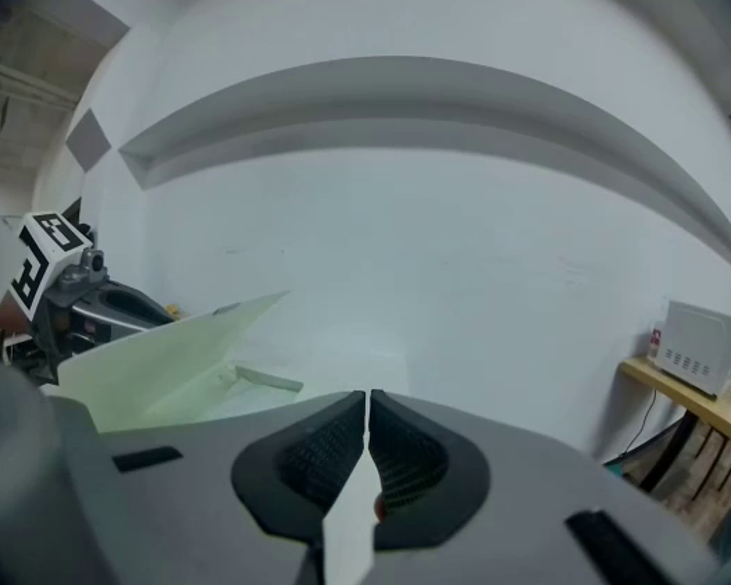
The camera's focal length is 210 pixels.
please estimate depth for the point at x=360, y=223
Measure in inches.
The camera is 20.7 inches from the point at x=360, y=223.
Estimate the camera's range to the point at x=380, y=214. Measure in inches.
20.4 inches or so.
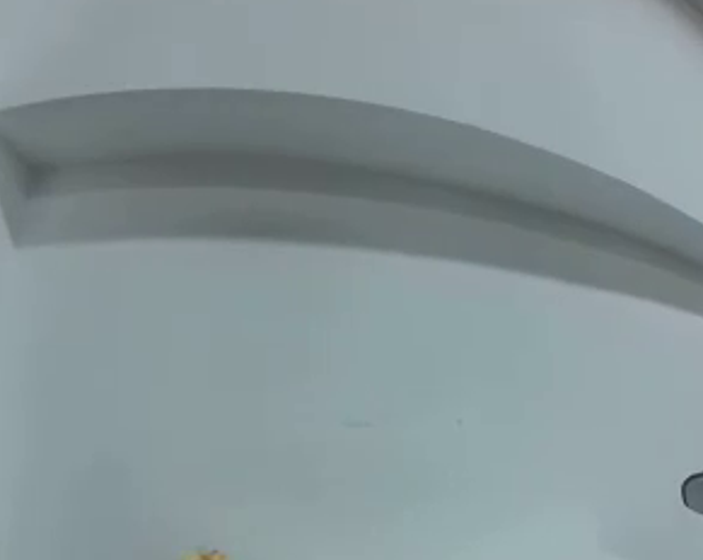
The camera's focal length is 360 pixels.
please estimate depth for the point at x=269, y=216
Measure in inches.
The camera is 23.7 inches from the point at x=269, y=216.
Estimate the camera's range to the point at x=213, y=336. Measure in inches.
20.6 inches or so.
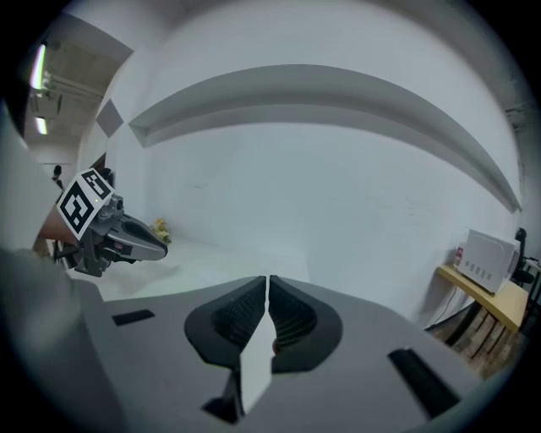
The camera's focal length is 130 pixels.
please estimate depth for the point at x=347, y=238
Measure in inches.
The camera is 19.5 inches from the point at x=347, y=238.
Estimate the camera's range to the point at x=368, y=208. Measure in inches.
18.2 inches or so.
